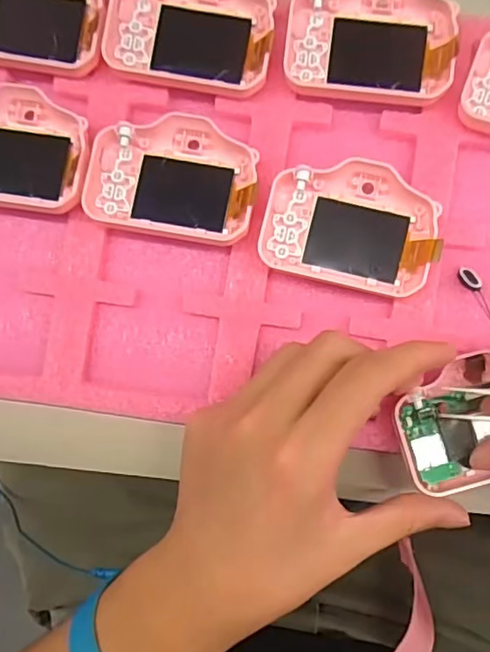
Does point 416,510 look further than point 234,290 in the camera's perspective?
No

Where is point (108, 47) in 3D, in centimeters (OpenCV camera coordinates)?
(-6.9, -14.2, 30.5)

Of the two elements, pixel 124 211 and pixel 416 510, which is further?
pixel 124 211

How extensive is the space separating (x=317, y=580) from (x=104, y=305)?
17.4cm

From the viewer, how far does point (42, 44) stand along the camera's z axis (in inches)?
12.44

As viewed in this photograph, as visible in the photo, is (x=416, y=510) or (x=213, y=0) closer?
(x=416, y=510)

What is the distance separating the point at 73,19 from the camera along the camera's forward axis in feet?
1.03

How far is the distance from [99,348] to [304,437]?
135 millimetres

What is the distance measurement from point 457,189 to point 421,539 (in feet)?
0.84

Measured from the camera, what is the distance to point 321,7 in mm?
300

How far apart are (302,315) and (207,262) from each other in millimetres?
58

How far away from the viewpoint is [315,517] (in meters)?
0.22

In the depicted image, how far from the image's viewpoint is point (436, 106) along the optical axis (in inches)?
11.50

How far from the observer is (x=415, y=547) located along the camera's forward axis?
0.41 metres

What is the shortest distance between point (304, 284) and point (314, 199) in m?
0.04

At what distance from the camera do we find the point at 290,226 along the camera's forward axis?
0.952ft

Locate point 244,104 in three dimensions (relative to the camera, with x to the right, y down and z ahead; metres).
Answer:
(0.000, -0.115, 0.305)

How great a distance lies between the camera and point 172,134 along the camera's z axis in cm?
30.2

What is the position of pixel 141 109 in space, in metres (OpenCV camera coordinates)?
(-0.055, -0.115, 0.316)

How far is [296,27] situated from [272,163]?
2.72 inches

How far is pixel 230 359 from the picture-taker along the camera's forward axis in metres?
0.29
